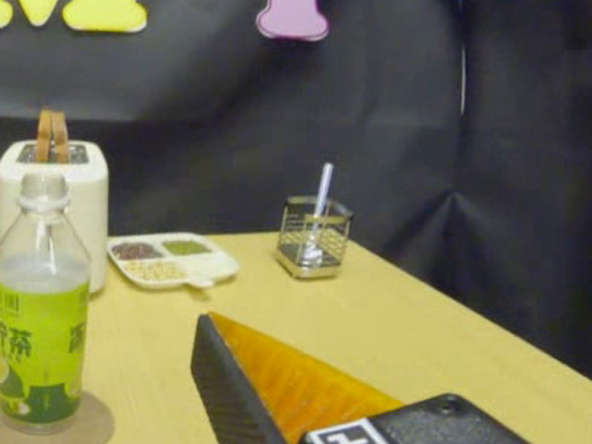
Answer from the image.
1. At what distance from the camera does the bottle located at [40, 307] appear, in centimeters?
22.5 centimeters
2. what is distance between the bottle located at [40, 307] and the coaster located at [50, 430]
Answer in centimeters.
12.5 centimeters
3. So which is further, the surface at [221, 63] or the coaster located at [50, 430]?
the surface at [221, 63]
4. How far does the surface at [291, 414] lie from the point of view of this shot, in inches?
4.3 inches
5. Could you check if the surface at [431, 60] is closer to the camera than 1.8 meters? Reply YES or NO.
YES
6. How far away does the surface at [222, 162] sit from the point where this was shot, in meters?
0.829 meters
